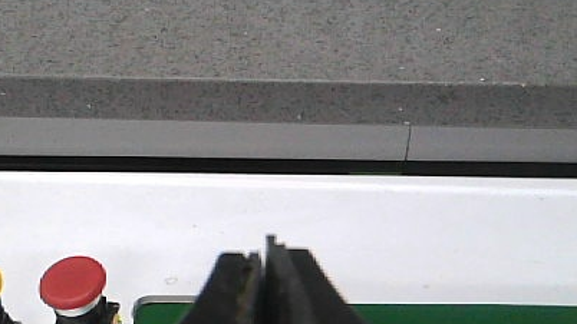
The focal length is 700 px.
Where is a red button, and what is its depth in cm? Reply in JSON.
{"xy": [75, 280], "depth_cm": 41.9}
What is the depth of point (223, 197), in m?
0.576
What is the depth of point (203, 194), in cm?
57.9
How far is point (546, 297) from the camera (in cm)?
48.9
